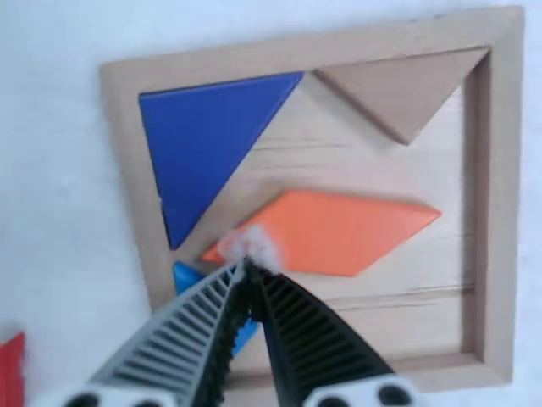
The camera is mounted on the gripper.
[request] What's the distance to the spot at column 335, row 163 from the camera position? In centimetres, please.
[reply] Looks like 12.2 cm.
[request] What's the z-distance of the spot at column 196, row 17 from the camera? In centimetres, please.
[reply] It's about 11.5 cm away.
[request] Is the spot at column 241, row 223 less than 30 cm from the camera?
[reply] Yes.
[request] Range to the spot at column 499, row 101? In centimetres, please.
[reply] The spot at column 499, row 101 sits about 11.4 cm away.
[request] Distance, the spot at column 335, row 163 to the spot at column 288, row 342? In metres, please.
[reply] ~0.057 m
